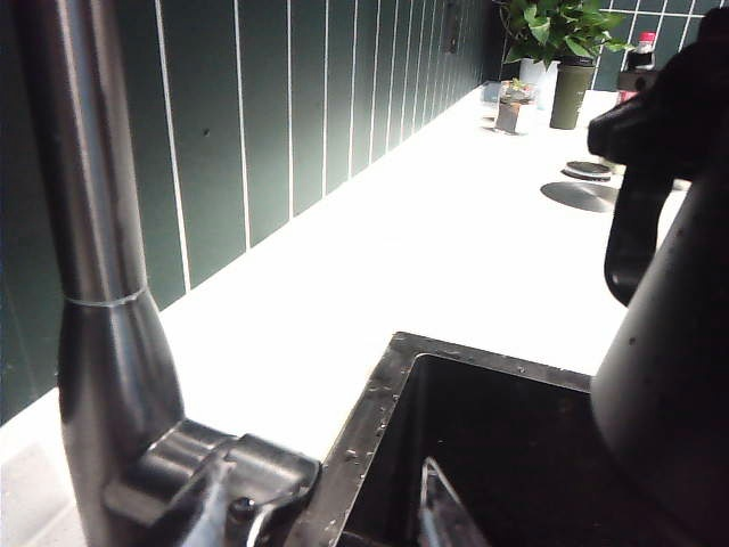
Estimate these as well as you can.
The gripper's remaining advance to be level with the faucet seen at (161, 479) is 2 in.
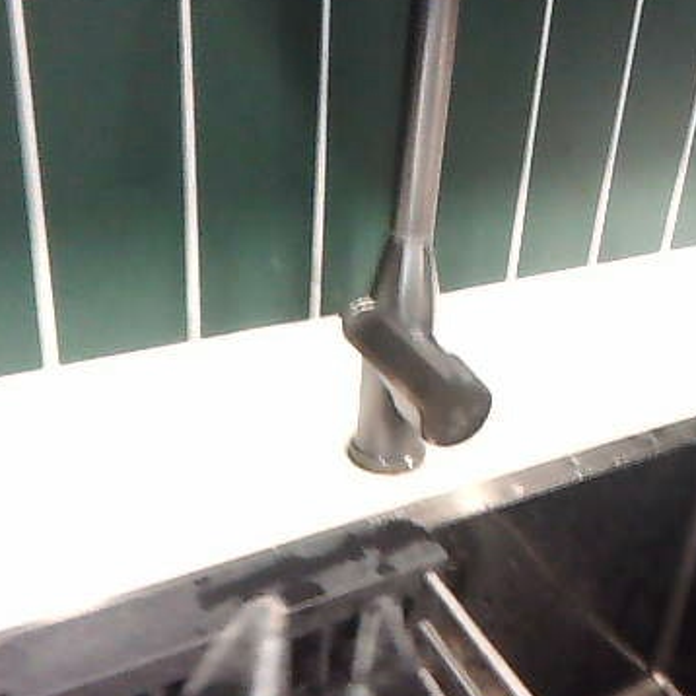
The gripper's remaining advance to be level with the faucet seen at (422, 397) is 11 in.
